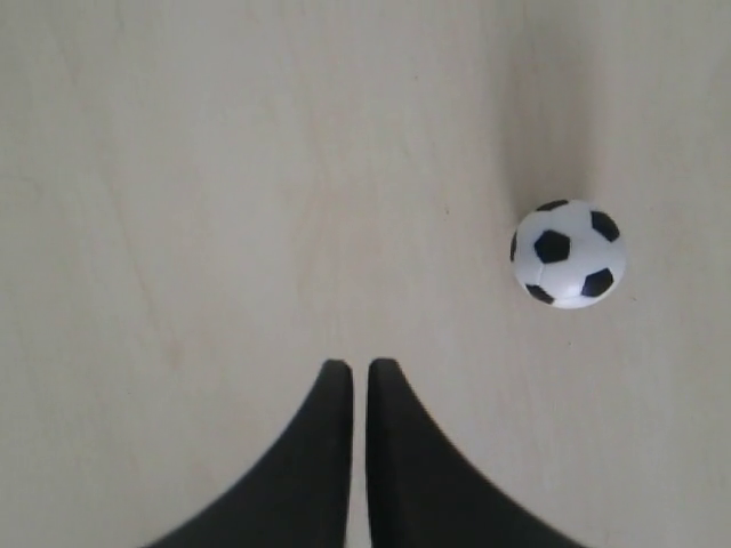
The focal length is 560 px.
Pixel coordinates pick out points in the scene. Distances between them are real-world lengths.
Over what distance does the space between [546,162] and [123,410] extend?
184mm

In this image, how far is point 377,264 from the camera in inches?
8.12

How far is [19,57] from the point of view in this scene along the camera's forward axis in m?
0.208

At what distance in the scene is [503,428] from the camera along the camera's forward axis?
21.0cm

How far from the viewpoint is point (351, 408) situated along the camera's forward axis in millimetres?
96

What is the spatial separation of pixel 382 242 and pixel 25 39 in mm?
150

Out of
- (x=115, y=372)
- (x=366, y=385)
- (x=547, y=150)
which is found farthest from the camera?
(x=115, y=372)

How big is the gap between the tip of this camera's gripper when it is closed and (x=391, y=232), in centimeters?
9.3

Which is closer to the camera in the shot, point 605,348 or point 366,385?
point 366,385

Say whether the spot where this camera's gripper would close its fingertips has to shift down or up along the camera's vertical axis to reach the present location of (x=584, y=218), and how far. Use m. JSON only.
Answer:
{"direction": "up", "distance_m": 0.042}

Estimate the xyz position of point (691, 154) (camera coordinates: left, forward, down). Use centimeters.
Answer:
(-11.2, 19.4, -3.3)

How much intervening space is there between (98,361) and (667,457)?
8.48 inches

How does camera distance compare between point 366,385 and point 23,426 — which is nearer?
point 366,385

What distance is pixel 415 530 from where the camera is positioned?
0.200 ft

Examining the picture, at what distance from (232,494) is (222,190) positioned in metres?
0.152

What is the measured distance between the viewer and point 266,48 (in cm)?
20.0

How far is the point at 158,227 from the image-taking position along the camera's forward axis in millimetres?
211

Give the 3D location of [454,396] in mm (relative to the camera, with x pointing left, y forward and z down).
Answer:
(-34, 210, 54)

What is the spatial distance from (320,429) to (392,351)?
0.408 ft

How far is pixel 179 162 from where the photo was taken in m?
0.208

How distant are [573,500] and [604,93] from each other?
0.148m

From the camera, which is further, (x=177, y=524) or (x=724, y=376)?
(x=177, y=524)

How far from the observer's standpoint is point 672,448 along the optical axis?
0.676 ft

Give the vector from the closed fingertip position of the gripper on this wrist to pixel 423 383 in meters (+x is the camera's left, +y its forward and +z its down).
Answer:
(-0.023, 0.090, 0.017)

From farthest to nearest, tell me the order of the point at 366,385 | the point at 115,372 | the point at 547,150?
the point at 115,372 → the point at 547,150 → the point at 366,385

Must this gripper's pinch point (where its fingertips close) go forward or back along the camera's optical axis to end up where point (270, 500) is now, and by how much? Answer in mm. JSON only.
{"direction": "back", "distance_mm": 52}

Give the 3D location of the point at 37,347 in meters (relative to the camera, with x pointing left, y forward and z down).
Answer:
(0.127, 0.221, 0.038)
